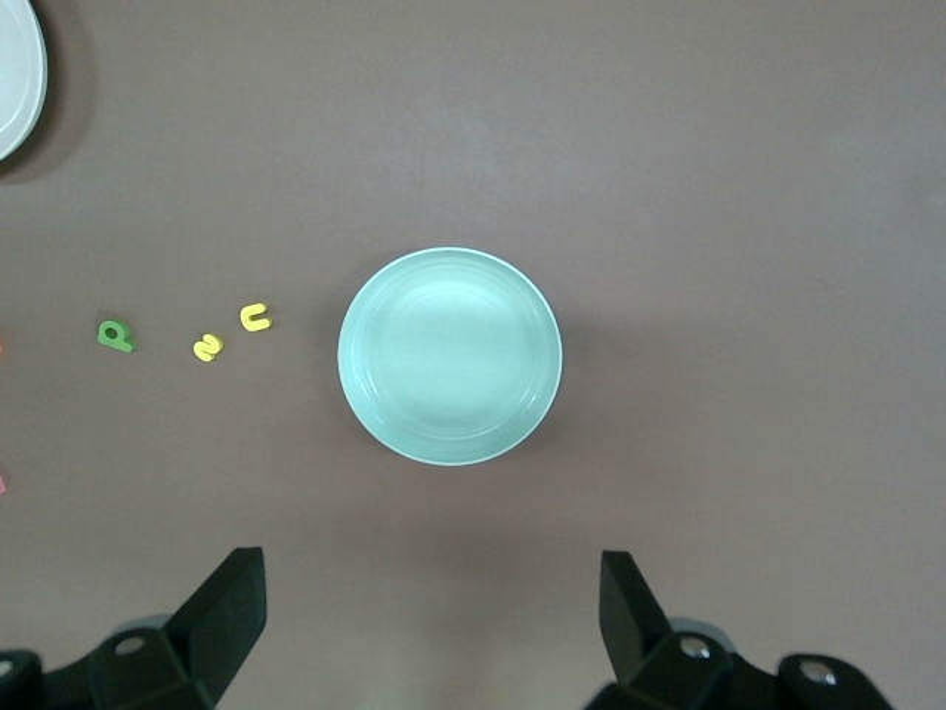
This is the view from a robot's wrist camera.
- How big a vertical shift, in the gripper's own frame, aims the gripper at the blue plate at (451, 340)?
Options: 33 mm down | 33 mm up
- 33 mm up
- Along the gripper's forward direction, how far do the fingertips have left to the blue plate at (451, 340)?
Options: 220 mm | 367 mm | 612 mm | 132 mm
- 367 mm
